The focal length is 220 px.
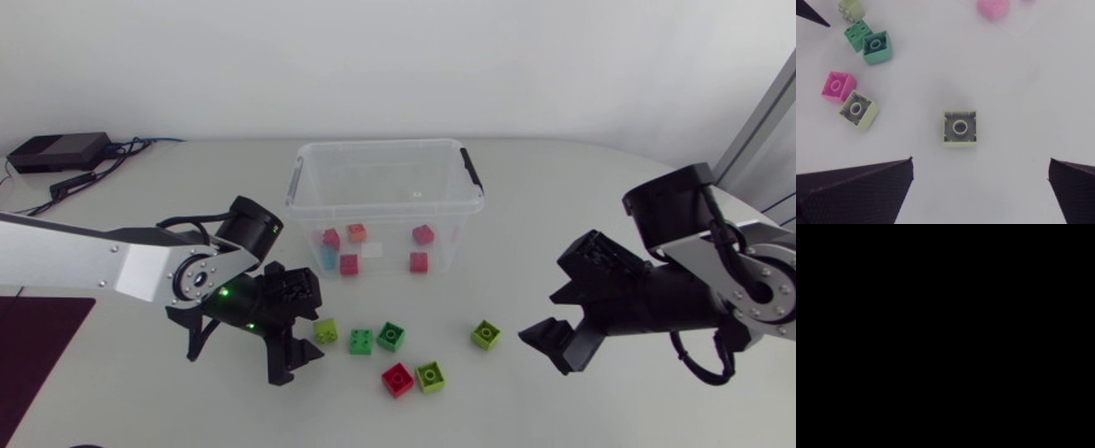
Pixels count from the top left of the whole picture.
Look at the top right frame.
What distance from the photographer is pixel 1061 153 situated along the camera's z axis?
0.662 feet

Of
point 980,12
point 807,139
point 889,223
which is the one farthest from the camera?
point 980,12

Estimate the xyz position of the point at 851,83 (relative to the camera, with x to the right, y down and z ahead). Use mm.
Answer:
(-109, -32, 242)

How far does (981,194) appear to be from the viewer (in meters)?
0.198

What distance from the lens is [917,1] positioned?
29.7 cm

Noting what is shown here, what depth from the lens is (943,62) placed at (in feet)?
0.829

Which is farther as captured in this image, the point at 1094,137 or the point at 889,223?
the point at 1094,137

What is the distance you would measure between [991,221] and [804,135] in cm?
23.5

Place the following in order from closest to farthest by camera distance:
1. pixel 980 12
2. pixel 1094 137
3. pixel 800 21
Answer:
pixel 1094 137 < pixel 980 12 < pixel 800 21

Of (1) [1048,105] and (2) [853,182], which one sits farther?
(1) [1048,105]

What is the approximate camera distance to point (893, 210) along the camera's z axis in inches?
3.77

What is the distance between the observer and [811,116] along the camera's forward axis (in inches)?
9.72

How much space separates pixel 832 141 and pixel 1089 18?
385 mm

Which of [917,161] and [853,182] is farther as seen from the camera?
[917,161]

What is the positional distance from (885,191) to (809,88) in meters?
0.244

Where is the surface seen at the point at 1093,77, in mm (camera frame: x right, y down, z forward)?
(180, -43, 229)

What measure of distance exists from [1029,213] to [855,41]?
0.277 metres

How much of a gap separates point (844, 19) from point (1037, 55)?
28.4 centimetres

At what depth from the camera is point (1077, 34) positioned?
0.253 metres

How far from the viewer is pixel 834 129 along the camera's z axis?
0.237 metres

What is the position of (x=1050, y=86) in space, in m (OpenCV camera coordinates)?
(0.116, -0.028, 0.229)

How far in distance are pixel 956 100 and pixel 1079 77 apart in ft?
0.492

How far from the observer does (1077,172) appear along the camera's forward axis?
78mm
